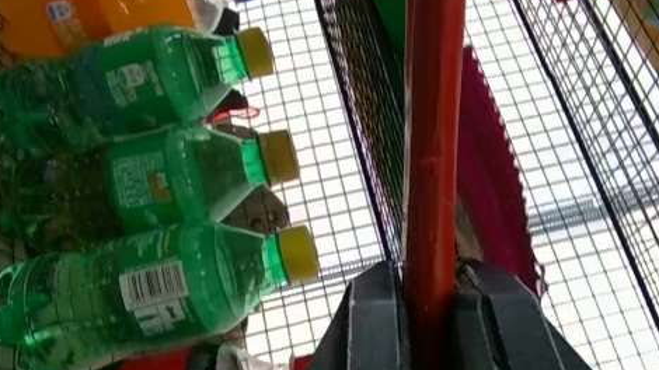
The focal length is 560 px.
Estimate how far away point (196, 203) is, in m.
0.307
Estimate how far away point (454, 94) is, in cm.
7.6
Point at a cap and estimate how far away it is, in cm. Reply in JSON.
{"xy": [276, 143], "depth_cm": 32.5}
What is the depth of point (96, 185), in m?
0.302
